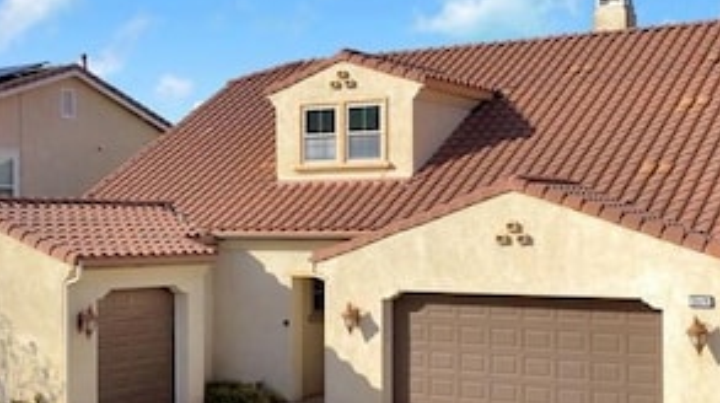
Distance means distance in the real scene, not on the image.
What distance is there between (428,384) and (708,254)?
5002mm

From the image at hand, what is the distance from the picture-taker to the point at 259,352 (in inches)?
789

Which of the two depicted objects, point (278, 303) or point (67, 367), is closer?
point (67, 367)

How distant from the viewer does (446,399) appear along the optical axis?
16.8 metres

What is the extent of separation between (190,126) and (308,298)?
26.6 feet

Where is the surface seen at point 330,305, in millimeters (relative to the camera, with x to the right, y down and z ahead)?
(-505, 1783, 17810)

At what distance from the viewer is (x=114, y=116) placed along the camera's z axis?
3021cm

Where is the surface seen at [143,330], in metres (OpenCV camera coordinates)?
(-3.84, 2.29, 18.44)

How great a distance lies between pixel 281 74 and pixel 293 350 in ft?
34.3

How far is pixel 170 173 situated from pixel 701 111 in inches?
460

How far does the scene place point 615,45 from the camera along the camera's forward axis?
23.0 m

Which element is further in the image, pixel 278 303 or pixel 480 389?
pixel 278 303

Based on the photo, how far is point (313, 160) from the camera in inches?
851

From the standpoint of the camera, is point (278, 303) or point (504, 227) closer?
point (504, 227)

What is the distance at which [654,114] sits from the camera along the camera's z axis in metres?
19.6

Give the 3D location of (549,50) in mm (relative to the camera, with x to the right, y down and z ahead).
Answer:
(4245, -3386, 23835)

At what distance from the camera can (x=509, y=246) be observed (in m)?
16.2

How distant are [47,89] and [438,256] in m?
15.3

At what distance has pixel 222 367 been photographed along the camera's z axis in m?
20.4

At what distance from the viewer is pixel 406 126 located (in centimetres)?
2045

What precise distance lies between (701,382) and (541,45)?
11.4 m
